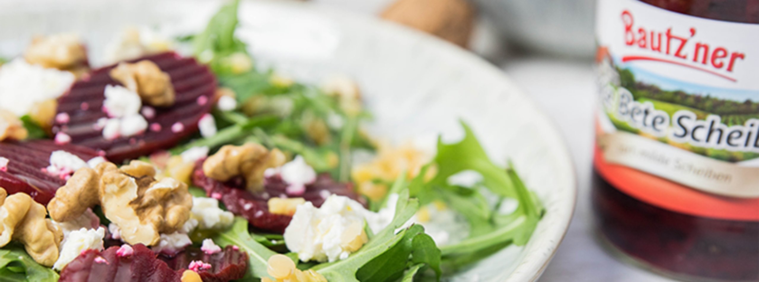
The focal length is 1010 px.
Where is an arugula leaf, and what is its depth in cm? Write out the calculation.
Pixel: (470, 162)
Endpoints: (437, 147), (516, 191)
Apparent span = √((516 - 437)² + (191 - 147)²) = 90 px
Physical span ≈ 2.8 cm
Depth = focal length · physical span / apparent span = 1010 · 2.8 / 90 = 31.4 cm
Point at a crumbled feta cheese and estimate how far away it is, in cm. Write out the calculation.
Pixel: (326, 229)
Endpoints: (285, 242), (363, 219)
Apparent span = √((363 - 285)² + (242 - 219)²) = 81 px
Physical span ≈ 2.1 cm
Depth = focal length · physical span / apparent span = 1010 · 2.1 / 81 = 26.2 cm
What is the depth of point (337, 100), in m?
0.373
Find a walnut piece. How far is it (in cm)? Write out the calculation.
Pixel: (127, 200)
Endpoints: (57, 191), (190, 209)
Apparent span = √((190 - 57)² + (209 - 191)²) = 134 px
Physical span ≈ 3.3 cm
Depth = focal length · physical span / apparent span = 1010 · 3.3 / 134 = 24.9 cm
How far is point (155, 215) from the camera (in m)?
0.245
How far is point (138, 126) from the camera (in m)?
0.293
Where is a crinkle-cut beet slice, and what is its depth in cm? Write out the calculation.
Pixel: (270, 190)
Endpoints: (193, 181), (363, 199)
Apparent span = √((363 - 193)² + (199 - 181)²) = 171 px
Physical span ≈ 4.6 cm
Depth = focal length · physical span / apparent span = 1010 · 4.6 / 171 = 27.2 cm
